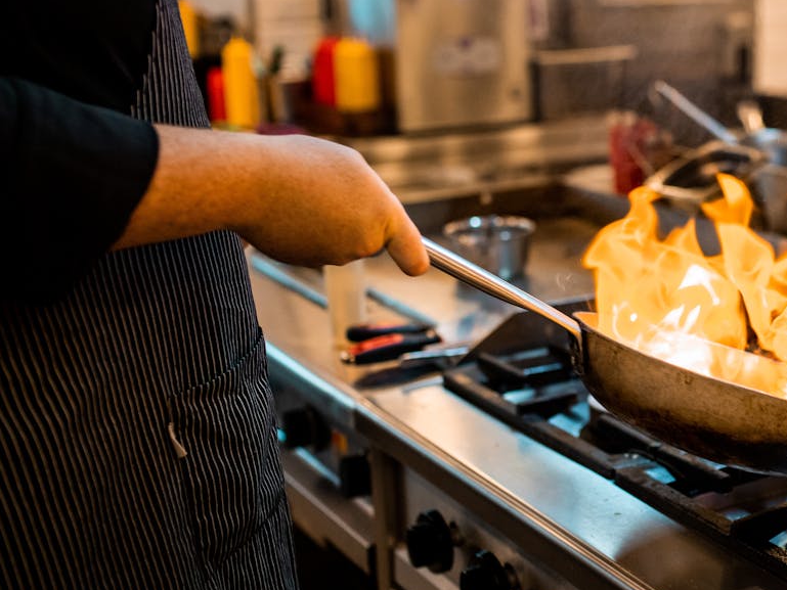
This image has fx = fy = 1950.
Not the length, the width: how wide is the yellow squeeze bottle located at (x=239, y=84)? (in m)
Just about 0.06 m.

